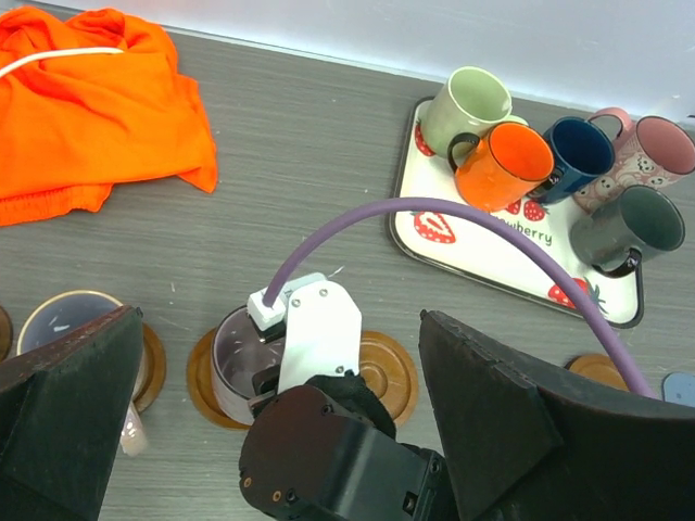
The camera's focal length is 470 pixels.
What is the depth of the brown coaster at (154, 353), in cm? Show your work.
True size ~ 7.1 cm
Opposite edges: (146, 408), (156, 335)
Apparent size = sqrt((156 - 146)**2 + (408 - 335)**2) = 74 px
Depth = focal length * true size / apparent size = 470 * 7.1 / 74 = 45.1 cm
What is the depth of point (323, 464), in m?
0.183
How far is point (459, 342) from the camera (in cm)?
11.7
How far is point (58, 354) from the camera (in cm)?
10.4
